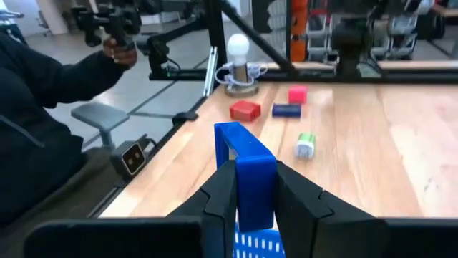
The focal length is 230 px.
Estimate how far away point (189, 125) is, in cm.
52.5
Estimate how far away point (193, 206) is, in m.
0.063
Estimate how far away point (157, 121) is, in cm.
238.3
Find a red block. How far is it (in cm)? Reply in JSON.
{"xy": [245, 110], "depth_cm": 50.3}
